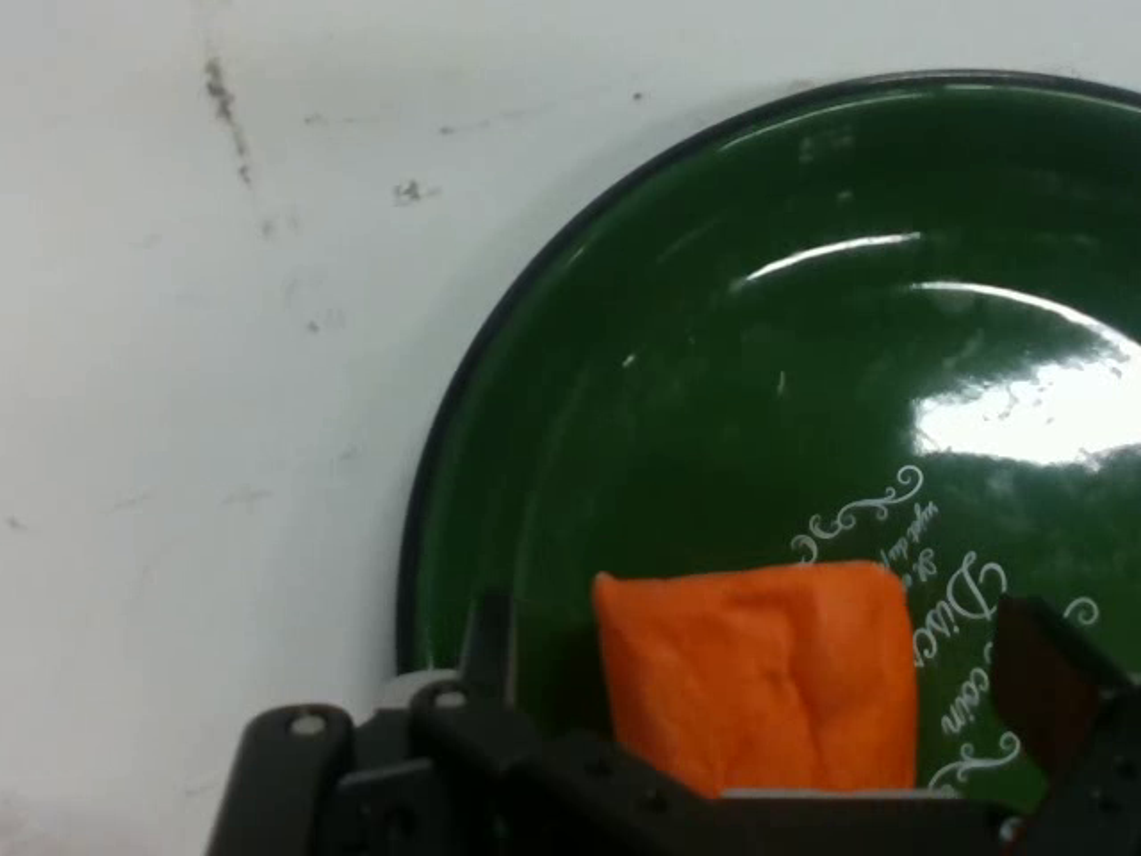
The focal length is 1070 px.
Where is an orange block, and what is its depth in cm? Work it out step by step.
Position in the image: (767, 674)
Edge pixels: (608, 686), (915, 673)
Span in the image = sqrt((915 - 608)^2 + (686 - 673)^2) = 307 px
Physical span ≈ 5.5 cm
Depth = focal length * physical span / span in the image = 1070 * 5.5 / 307 = 19.2 cm
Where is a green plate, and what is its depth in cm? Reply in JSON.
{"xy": [749, 375], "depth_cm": 24.9}
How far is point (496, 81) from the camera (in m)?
0.277
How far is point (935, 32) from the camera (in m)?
0.268
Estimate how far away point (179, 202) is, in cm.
27.7
